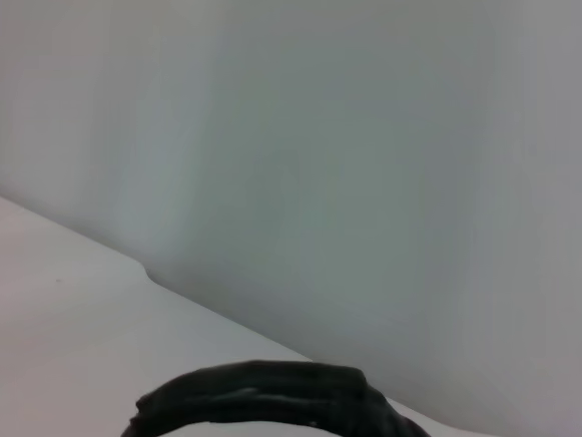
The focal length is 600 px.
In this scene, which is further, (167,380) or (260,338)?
(260,338)

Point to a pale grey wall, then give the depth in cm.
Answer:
[361, 152], 49.3 cm

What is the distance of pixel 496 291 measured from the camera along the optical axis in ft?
1.445

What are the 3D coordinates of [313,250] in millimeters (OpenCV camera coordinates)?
(19, 28, 531)

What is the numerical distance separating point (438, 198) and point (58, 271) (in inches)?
14.84

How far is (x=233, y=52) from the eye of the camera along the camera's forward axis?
0.565 meters

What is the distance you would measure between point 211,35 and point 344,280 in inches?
10.45

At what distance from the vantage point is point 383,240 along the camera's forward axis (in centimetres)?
48.9

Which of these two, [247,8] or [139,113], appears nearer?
[247,8]

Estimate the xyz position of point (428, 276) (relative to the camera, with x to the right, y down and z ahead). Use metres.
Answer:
(0.106, 0.044, 0.470)

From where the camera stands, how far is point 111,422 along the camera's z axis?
0.391m

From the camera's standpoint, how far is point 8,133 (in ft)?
2.621

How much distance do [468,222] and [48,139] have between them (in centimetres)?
53.5

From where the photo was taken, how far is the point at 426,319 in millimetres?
475

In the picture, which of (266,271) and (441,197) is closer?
(441,197)

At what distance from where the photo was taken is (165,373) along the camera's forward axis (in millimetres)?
453

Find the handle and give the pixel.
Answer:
(271,398)

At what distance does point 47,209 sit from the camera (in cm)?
76.5
